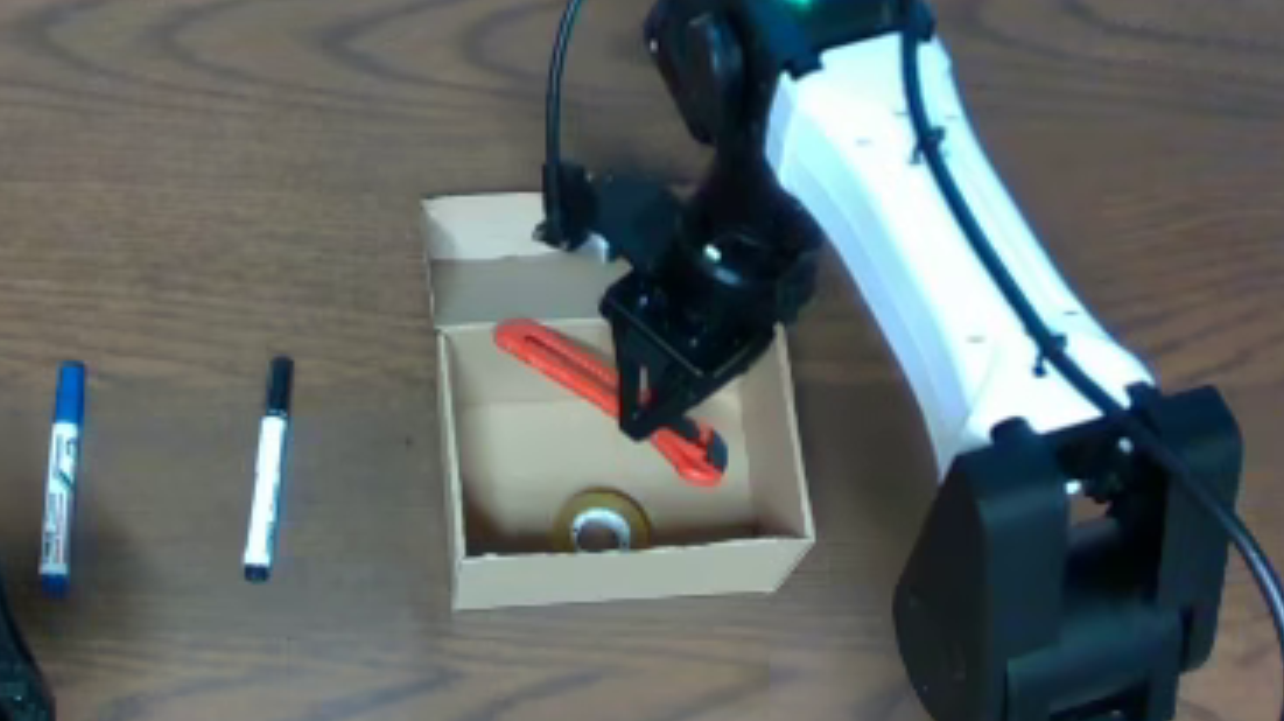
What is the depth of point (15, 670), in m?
0.695
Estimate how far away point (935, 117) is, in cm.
59.0
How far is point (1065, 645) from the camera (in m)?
0.539
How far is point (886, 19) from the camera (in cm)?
61.3
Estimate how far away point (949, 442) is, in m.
0.557
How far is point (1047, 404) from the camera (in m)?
0.523
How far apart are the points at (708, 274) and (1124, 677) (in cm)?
26.8
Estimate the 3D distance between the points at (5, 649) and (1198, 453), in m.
0.477
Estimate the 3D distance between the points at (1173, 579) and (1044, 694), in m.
0.057
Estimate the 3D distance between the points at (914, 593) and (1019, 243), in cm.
12.9
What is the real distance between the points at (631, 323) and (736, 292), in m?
0.051
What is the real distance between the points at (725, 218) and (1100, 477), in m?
0.218
